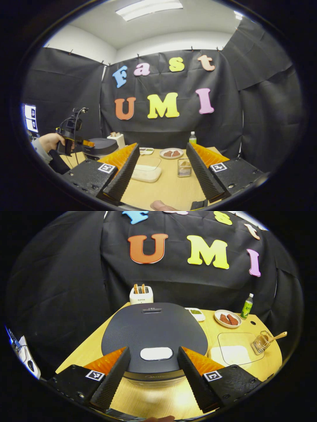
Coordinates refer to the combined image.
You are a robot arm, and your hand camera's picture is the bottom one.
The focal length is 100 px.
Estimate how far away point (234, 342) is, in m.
0.354
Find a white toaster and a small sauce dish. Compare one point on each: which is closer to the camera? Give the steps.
White toaster: at (141, 295), depth ≈ 48.5 cm
Small sauce dish: at (195, 312), depth ≈ 61.7 cm
Comparison: 48.5 < 61.7
Closer to the camera: white toaster
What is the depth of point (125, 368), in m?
0.105
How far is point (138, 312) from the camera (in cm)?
23.9
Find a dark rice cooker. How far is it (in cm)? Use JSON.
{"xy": [152, 330], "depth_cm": 18.2}
